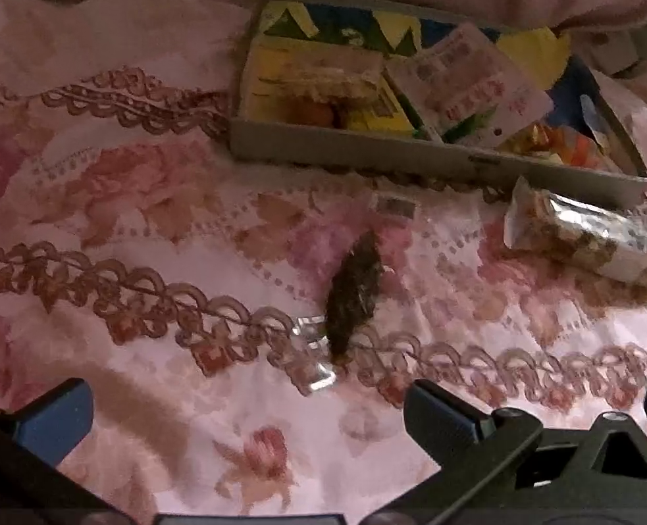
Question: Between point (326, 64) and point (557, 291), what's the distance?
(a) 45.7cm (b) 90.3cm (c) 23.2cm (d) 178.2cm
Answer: (c)

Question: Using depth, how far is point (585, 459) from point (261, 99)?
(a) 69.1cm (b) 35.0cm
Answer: (b)

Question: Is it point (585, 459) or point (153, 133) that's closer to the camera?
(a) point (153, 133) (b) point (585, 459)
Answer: (b)

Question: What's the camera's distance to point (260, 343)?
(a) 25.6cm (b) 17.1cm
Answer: (a)

